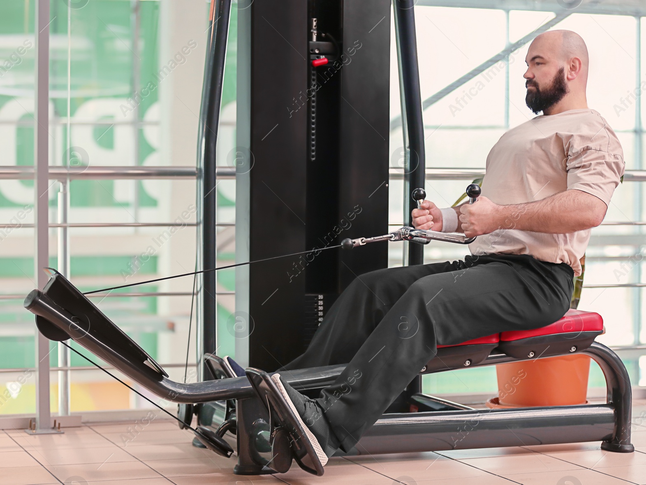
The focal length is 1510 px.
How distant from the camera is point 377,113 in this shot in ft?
15.8

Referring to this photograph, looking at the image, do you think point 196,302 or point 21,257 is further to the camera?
point 21,257

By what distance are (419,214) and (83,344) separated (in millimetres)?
1223

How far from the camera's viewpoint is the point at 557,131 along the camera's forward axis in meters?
3.97

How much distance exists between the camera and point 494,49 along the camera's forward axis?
1778 cm

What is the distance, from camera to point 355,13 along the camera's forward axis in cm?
472

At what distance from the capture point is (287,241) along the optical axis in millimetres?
4680

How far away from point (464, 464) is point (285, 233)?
1.03 metres

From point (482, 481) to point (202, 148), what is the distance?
149 centimetres

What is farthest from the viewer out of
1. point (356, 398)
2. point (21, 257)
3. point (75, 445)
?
point (21, 257)

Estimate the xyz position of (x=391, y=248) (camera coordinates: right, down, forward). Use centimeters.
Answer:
(88, 8, 1958)

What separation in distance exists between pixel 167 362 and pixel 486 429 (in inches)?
677

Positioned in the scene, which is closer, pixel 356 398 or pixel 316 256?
pixel 356 398

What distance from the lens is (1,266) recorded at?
19.7m

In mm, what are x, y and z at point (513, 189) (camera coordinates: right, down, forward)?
(514, -144, 4082)

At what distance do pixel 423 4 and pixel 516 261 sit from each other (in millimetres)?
13225

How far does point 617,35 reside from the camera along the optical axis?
52.8 ft

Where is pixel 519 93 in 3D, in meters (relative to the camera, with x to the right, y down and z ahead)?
(2.12, -1.60, 16.30)

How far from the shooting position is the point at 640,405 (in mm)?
5582

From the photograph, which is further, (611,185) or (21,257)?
(21,257)

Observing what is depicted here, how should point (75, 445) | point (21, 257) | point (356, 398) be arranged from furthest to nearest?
point (21, 257)
point (75, 445)
point (356, 398)

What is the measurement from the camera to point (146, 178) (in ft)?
16.9

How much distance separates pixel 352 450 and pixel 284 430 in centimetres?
40
